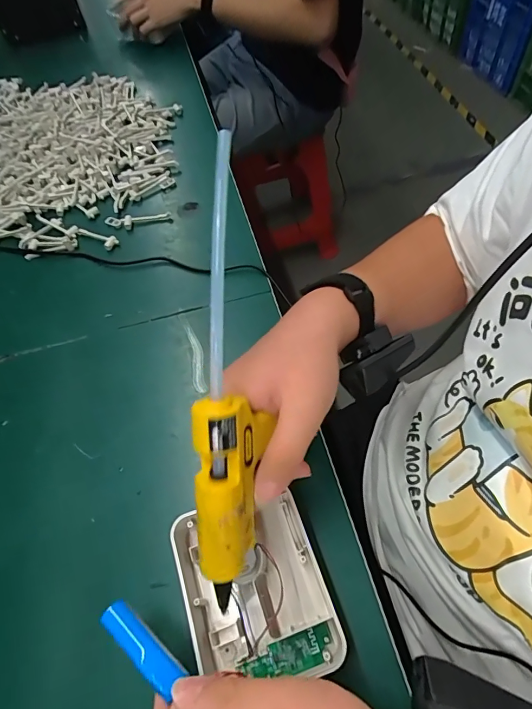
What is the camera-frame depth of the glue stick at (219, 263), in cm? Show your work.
Edges: (223, 129), (214, 400)
True size across the line of sight ≈ 16.1 cm
Size in pixels = √((223 - 214)² + (400 - 129)²) = 271 px
Focal length ≈ 410 px
Depth = focal length · true size / size in pixels = 410 · 16.1 / 271 = 24.4 cm
